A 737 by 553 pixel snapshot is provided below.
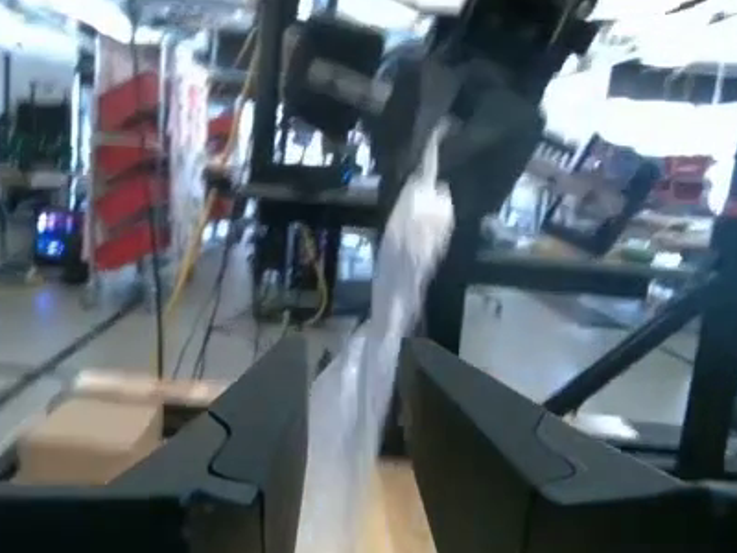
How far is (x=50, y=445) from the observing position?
522 millimetres

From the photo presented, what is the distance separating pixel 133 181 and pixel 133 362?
1.46 metres

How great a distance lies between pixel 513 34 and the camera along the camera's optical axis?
0.30m

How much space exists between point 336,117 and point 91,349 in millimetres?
3216

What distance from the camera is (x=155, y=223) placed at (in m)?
3.95

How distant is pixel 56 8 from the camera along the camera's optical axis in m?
4.23

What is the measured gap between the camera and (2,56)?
4.06m

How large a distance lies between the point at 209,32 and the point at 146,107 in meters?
1.09

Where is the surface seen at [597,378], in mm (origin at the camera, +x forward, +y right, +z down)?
(689, 249, 112)

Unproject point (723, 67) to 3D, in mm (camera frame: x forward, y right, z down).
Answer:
(4145, 2315, -1380)

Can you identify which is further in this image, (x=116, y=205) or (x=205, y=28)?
(x=205, y=28)

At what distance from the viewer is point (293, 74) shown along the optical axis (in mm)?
313

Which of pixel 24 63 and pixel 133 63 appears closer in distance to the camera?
pixel 133 63

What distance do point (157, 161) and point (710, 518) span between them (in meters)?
4.22

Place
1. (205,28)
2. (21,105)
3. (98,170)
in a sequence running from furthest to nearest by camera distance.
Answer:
(205,28)
(21,105)
(98,170)

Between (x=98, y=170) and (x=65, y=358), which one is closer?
(x=65, y=358)

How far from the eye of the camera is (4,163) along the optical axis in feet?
13.08

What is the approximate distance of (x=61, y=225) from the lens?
4.05m

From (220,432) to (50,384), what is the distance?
296.6 cm

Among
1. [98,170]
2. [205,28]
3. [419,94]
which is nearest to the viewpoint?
[419,94]

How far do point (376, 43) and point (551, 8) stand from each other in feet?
0.28

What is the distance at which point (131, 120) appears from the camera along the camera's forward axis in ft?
12.75

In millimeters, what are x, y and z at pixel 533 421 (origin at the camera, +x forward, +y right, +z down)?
(75, 20, 17)
